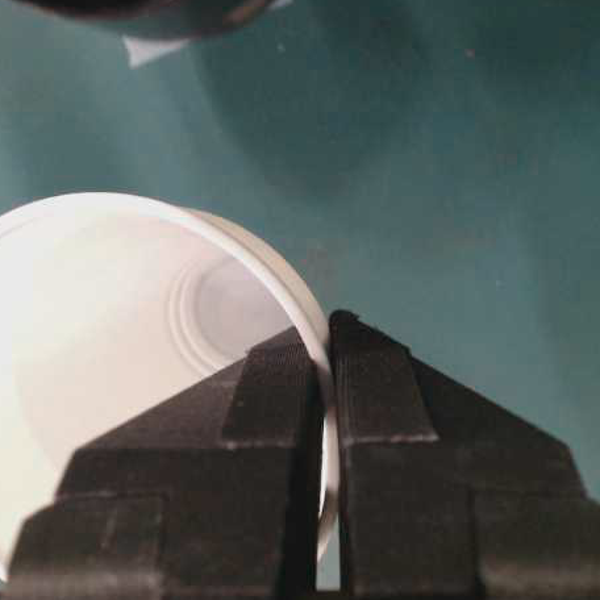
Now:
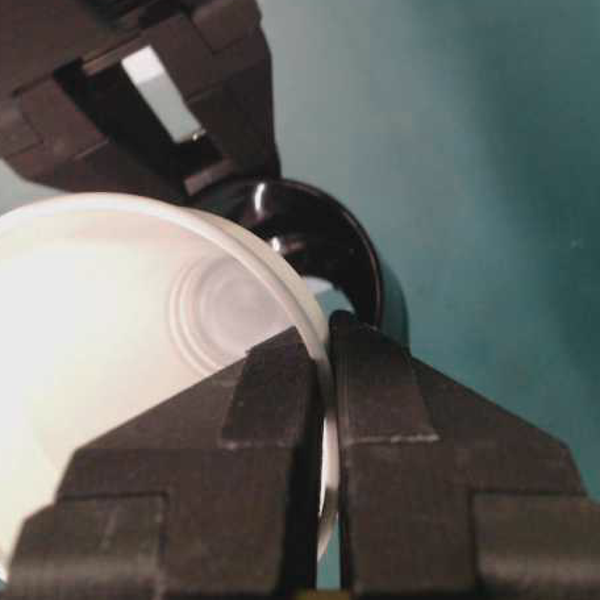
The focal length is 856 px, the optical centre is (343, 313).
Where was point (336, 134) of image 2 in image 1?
out of view
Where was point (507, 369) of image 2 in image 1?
[532, 166]
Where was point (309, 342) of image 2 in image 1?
moved
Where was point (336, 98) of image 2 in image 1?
out of view
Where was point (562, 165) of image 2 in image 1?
out of view
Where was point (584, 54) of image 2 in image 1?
out of view
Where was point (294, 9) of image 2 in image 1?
out of view
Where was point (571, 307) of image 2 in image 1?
out of view
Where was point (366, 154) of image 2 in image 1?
out of view
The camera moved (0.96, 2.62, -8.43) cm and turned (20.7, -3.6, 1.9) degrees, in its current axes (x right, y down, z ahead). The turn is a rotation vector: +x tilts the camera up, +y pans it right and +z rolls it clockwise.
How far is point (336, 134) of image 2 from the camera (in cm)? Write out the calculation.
Same point in image 1: out of view, so can't triangulate
Depth by eye ≈ 37.3 cm
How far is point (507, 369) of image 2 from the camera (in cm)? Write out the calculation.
Same point in image 1: (532, 166)
Lens distortion: small
Corrected for the turn = (532, 166) rotated by (-20.7, 3.6, -1.9) degrees = (590, 472)
Disparity in y = 472 - 369 = 103 px
Pixels from centre = 472 - 313 = 159 px
Depth = (focal length · move down - pixels from centre · move ahead) / disparity = (856 · 2.62 - 159 · (-8.43)) / 103 = (2242.72 - (-1340.37)) / 103 = 3583.09 / 103 = 34.8 cm
